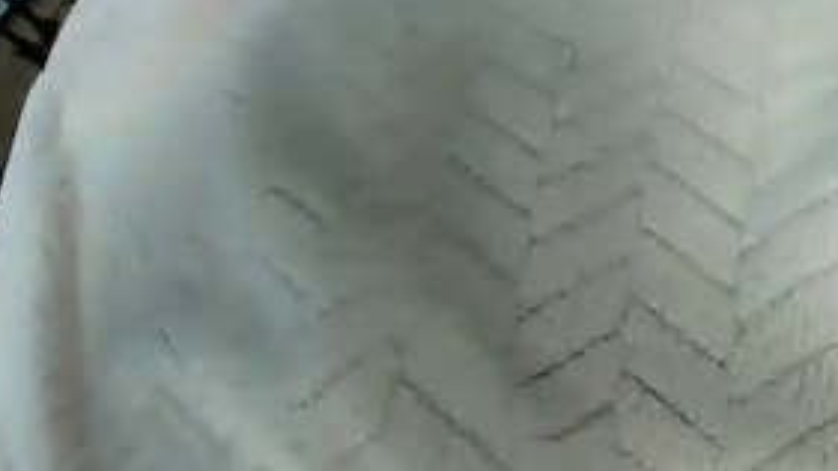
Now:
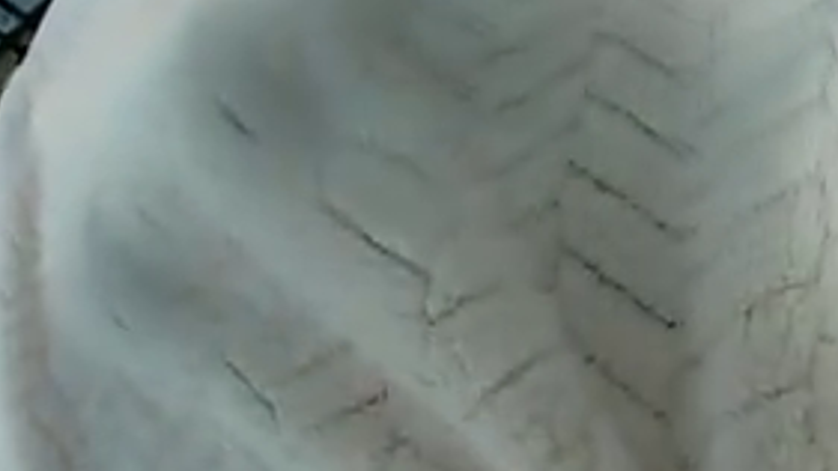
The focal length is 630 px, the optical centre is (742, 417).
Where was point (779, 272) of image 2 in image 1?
[821, 331]
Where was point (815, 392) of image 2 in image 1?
out of view
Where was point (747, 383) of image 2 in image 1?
[797, 422]
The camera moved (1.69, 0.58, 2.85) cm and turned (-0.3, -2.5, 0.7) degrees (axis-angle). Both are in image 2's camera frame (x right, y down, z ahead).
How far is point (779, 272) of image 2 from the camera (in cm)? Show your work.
Match in image 1: (821, 331)
Lens distortion: small
With the camera's turn undone = (821, 331) rotated by (0.3, 2.5, -0.7) degrees = (848, 326)
Parallax in x = 848 - 779 = 69 px
Pixels from centre = 848 - 742 = 106 px
Depth = (focal length * move right - pixels from centre * move ahead) / parallax = (630 * 1.69 - 106 * 2.85) / 69 = (1064.7 - 302.1) / 69 = 762.6 / 69 = 11.1 cm
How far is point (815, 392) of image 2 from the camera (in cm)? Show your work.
Match in image 1: out of view, so can't triangulate
Depth ≈ 10.4 cm
